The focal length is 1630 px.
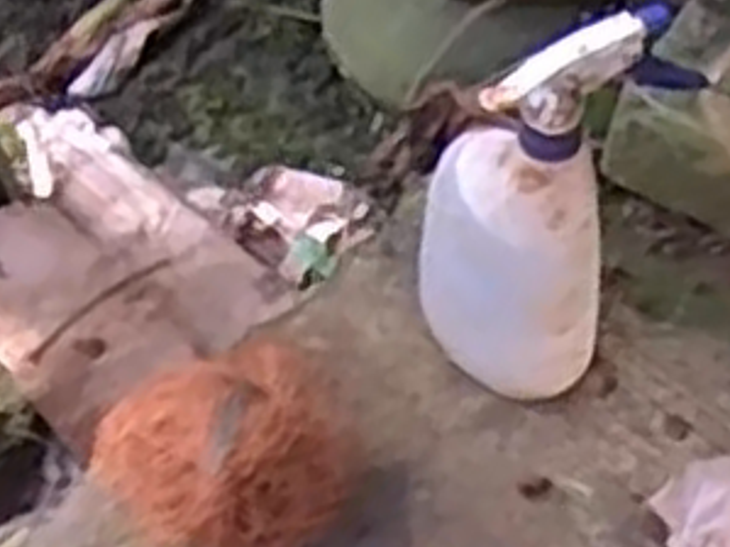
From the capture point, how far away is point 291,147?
3.780 feet

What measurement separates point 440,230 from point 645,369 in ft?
0.523

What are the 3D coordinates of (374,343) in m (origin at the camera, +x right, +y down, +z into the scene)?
(0.006, 0.041, 0.955)

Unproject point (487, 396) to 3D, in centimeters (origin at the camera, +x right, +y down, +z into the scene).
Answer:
(7.1, 7.1, 94.1)

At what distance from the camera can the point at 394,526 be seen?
89.6 cm

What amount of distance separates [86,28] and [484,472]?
48.6cm

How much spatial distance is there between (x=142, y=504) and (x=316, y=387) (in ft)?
0.351

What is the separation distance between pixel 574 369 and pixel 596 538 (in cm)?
9.6

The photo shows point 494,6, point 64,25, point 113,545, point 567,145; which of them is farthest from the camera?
point 64,25

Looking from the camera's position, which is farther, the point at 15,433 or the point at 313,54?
the point at 313,54

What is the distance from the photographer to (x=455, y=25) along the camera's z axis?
1086 millimetres

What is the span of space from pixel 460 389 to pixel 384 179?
20.5 centimetres

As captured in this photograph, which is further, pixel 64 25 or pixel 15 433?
pixel 64 25

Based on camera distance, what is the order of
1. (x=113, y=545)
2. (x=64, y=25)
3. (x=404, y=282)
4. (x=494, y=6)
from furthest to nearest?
(x=64, y=25), (x=494, y=6), (x=404, y=282), (x=113, y=545)

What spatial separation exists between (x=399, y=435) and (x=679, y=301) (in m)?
0.187

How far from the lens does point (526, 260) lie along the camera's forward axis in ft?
2.687

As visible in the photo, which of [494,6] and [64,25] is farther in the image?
[64,25]

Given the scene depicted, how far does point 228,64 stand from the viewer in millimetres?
1181

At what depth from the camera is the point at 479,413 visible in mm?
935

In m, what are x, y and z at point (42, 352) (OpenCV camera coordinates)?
(-0.186, 0.046, 0.960)

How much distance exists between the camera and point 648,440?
91.0cm

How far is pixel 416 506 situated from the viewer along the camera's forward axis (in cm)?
90.3

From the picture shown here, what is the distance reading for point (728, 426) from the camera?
2.992 feet
